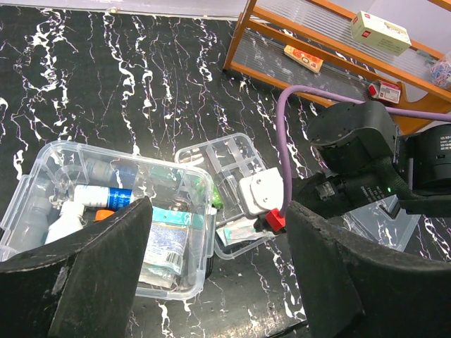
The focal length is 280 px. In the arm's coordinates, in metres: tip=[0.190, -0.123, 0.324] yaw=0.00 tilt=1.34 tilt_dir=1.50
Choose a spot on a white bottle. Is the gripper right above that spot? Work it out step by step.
White bottle: at (68, 223)
Going straight down, the gripper lands at: (162, 265)
Gap right in the picture ≈ -0.131 m
Gap up in the picture ≈ 0.050 m
Picture right, in the arm's axes = (cos(yaw), sin(yaw)) = (cos(0.00), sin(0.00)) = (1.000, 0.000)
Picture up, in the arm's axes = (-sin(yaw), cos(yaw)) = (0.000, 1.000)
Move = gap right × picture right + gap up × picture up = -0.131 × (1.000, 0.000) + 0.050 × (0.000, 1.000) = (-0.131, 0.050) m
Target = tip + move = (0.190, -0.123) + (-0.131, 0.050) = (0.059, -0.073) m
Distance to move = √((-0.131)² + 0.050²) = 0.140 m
Lined up (within 0.02 m)? 0.140 ≥ 0.02, so no
